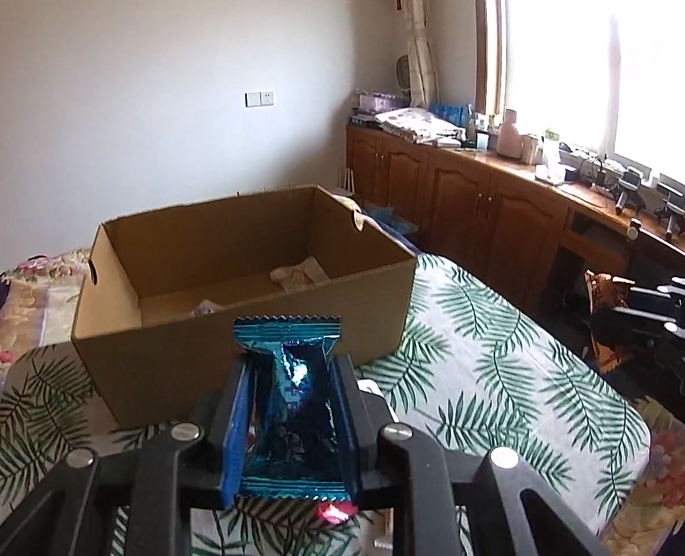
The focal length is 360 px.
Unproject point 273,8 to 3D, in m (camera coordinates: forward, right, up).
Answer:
(1.567, -0.334, 1.542)

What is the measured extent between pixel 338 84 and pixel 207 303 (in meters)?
2.034

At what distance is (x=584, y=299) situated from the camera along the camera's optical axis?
1.351 m

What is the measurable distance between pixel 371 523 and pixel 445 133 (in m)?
1.798

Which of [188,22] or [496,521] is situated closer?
[496,521]

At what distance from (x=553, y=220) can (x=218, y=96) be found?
1.757 m

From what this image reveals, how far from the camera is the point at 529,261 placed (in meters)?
1.324

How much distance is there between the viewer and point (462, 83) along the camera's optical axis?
1736mm

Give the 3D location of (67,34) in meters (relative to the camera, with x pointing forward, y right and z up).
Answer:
(1.050, -1.326, 1.248)

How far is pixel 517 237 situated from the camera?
134.6 cm

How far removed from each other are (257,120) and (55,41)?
1286 mm

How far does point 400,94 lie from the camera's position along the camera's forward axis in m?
2.183

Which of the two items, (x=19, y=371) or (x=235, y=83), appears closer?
(x=19, y=371)

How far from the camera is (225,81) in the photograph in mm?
1663

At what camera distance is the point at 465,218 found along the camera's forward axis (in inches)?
62.15

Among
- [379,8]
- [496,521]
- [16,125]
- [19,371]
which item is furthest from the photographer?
[379,8]

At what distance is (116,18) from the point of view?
1156 mm
